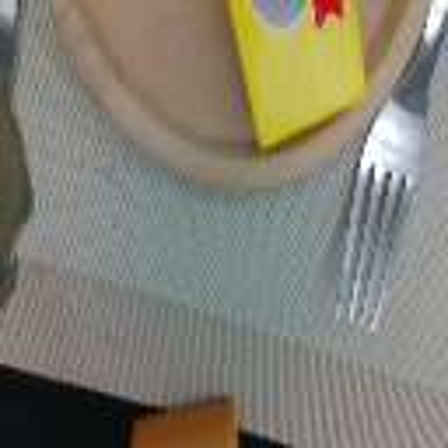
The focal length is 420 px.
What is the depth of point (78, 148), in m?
0.17
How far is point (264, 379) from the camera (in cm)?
19.9
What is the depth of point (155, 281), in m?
0.18
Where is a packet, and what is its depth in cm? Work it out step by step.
Pixel: (302, 68)
Opposite edges: (246, 75), (359, 52)
Size in the image = √((359 - 246)² + (75 - 52)²) = 115 px
True size ≈ 3.3 cm
Distance from the camera = focal length · true size / size in the image = 420 · 3.3 / 115 = 12.1 cm
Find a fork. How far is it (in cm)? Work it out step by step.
Pixel: (376, 218)
Opposite edges: (361, 151), (419, 167)
Size in the image = √((419 - 361)² + (167 - 151)²) = 60 px
True size ≈ 2.2 cm
Distance from the camera = focal length · true size / size in the image = 420 · 2.2 / 60 = 15.4 cm
